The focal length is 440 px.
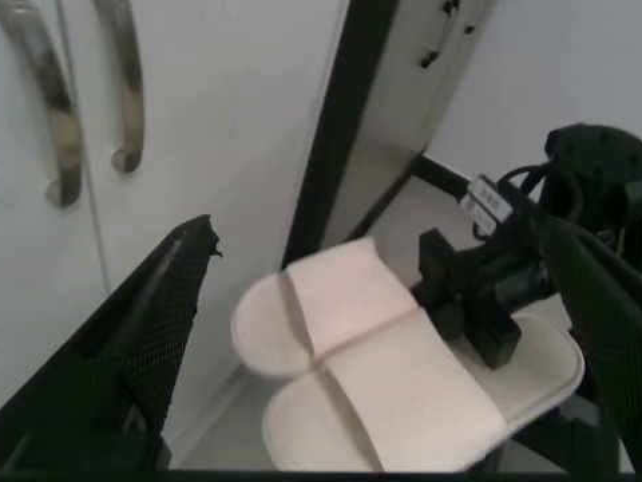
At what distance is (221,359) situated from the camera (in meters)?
0.551

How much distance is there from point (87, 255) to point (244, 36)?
0.650ft

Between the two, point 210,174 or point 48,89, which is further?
point 210,174

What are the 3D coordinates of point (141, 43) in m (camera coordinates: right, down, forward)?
(-0.103, -0.113, 0.256)

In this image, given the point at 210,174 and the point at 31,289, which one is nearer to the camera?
the point at 31,289

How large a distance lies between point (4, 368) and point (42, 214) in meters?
0.092

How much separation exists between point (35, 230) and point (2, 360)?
0.077 metres

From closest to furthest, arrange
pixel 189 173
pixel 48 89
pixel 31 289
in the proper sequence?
pixel 48 89 → pixel 31 289 → pixel 189 173

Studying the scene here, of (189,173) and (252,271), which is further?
(252,271)

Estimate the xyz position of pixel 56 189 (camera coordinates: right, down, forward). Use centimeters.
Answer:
(-13.9, -2.7, 23.6)

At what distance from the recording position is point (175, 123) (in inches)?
12.04

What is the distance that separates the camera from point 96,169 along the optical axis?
0.259 meters

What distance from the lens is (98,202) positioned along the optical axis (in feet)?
0.881

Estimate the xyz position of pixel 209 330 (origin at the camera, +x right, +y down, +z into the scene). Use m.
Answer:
(-0.123, 0.098, 0.483)

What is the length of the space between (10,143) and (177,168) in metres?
0.122

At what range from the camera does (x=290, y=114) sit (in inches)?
17.84

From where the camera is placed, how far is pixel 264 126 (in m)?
0.418

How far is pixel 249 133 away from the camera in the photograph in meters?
0.398

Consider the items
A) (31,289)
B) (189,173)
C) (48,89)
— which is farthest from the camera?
(189,173)

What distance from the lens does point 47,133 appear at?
0.735 feet

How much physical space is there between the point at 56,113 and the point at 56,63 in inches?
0.90

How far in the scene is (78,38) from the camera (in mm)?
220

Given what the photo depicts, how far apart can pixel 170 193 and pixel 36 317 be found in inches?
4.66
